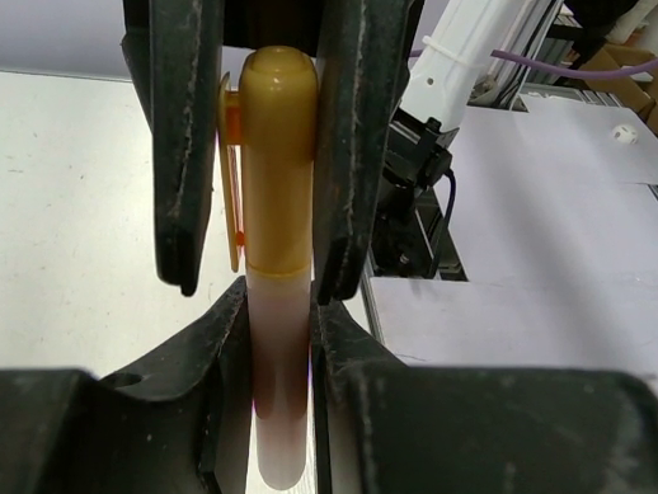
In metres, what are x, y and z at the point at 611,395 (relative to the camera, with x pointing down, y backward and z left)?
(0.010, -0.036, -0.020)

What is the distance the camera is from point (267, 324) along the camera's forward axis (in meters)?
0.11

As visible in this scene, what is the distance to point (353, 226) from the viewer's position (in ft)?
0.23

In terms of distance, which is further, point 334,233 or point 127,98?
point 127,98

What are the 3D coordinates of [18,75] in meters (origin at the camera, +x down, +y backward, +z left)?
(-0.226, -0.624, 0.409)

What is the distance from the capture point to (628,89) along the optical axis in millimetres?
2407

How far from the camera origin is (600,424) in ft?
0.11

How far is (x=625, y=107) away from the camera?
3.156 feet

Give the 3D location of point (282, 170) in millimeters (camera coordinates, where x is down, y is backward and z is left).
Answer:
(-14, -92, 9)

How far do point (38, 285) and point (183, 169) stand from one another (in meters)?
0.45

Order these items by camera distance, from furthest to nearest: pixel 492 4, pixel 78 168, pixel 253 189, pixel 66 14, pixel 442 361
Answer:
pixel 66 14 > pixel 78 168 > pixel 442 361 > pixel 492 4 > pixel 253 189

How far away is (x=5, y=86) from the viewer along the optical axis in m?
0.60

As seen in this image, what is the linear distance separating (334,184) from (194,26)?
0.03 metres

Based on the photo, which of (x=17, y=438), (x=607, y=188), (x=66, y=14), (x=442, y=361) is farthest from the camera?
(x=607, y=188)

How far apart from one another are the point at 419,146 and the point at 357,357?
1.427 feet

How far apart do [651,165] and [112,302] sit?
85.1 cm

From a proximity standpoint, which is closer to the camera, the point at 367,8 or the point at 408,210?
the point at 367,8

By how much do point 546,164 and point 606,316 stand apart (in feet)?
0.90

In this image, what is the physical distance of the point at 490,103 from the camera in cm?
85.1

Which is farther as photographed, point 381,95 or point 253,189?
point 253,189

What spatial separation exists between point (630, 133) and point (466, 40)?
58.6cm

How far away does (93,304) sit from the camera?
446 mm

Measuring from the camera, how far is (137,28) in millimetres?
114
